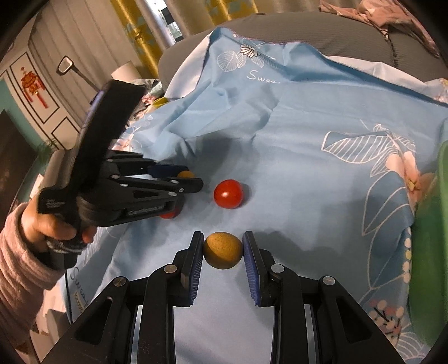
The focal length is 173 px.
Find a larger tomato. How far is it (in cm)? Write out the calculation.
Location: (228, 194)
Opposite edges: (213, 194), (244, 194)
Size in pixels = 244 - 213 = 31 px
Actual size: about 3.3 cm
Depth = focal length * actual size / size in pixels = 173 * 3.3 / 31 = 18.4 cm
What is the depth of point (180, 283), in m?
0.072
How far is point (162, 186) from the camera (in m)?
0.151
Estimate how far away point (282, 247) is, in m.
0.144
